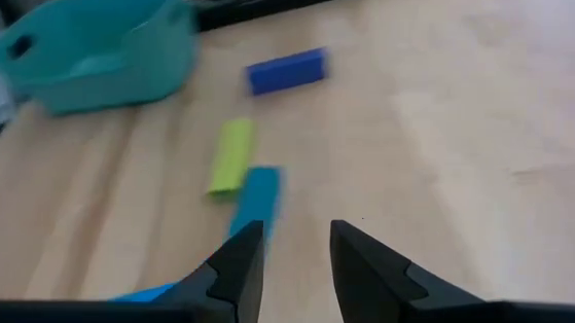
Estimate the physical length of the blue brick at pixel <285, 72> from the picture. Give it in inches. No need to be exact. Maybe 3 inches.
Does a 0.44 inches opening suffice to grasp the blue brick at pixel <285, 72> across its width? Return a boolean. false
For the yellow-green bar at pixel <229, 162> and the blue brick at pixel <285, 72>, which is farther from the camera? the blue brick
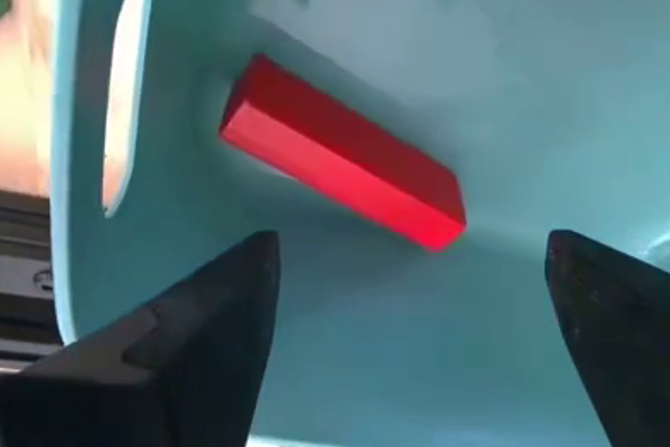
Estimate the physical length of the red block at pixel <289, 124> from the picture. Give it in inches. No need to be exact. Maybe 3 inches.
